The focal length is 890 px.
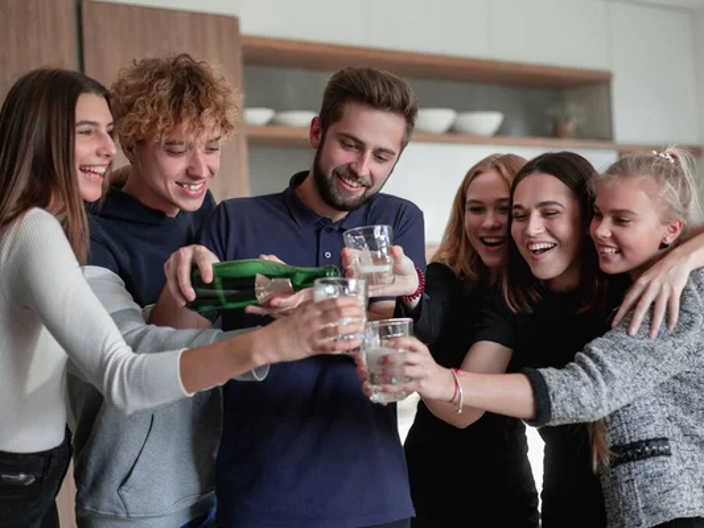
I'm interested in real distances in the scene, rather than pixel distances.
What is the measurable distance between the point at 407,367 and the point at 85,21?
2.49 metres

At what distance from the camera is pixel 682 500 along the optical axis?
54.5 inches

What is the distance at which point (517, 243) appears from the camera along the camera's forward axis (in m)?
1.65

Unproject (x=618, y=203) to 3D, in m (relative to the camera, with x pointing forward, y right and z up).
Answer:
(1.49, 0.45, 0.10)

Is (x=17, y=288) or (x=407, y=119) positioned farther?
(x=407, y=119)

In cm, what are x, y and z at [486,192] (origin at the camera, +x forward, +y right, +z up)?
(185, 28, 15)

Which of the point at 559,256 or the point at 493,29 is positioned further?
the point at 493,29

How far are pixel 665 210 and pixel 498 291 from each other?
35cm

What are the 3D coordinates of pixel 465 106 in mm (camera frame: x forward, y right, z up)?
(4690, 601, 835)

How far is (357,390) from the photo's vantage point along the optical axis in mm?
1488

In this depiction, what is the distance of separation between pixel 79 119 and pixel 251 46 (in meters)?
2.41

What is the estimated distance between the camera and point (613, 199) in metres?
1.50

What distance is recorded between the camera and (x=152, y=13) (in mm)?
3408

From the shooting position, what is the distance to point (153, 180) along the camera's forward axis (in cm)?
164

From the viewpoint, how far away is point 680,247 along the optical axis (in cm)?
147

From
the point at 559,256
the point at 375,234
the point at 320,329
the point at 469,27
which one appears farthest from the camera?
the point at 469,27

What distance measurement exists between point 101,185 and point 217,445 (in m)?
0.49

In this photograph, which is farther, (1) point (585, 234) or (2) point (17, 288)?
(1) point (585, 234)

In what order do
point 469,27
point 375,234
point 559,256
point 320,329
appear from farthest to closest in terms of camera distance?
point 469,27
point 559,256
point 375,234
point 320,329

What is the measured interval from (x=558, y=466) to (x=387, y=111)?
0.71 m

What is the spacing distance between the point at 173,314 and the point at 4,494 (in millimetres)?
382

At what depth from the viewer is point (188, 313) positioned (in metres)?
1.48

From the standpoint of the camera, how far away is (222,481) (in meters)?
1.47
